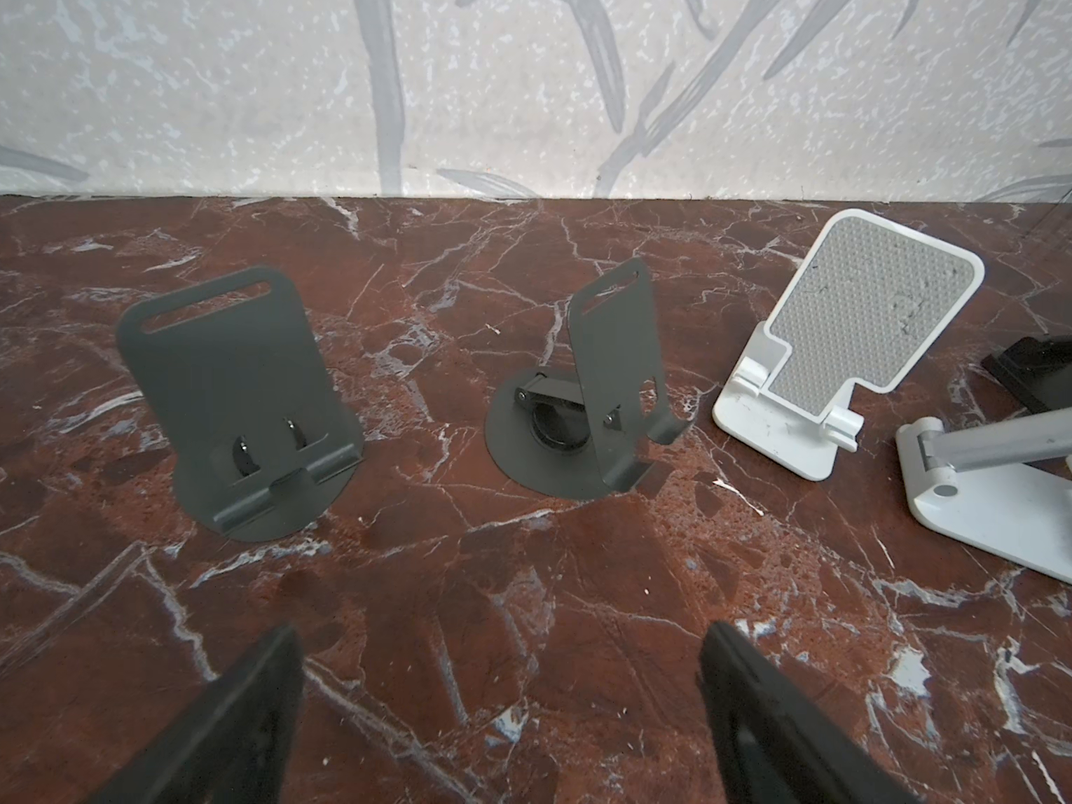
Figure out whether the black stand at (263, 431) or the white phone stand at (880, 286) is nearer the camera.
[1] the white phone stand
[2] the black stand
[2] the black stand
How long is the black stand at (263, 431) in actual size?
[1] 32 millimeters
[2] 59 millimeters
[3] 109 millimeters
[3] 109 millimeters
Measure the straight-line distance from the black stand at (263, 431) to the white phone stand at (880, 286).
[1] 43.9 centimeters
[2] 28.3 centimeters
[2] 28.3 centimeters
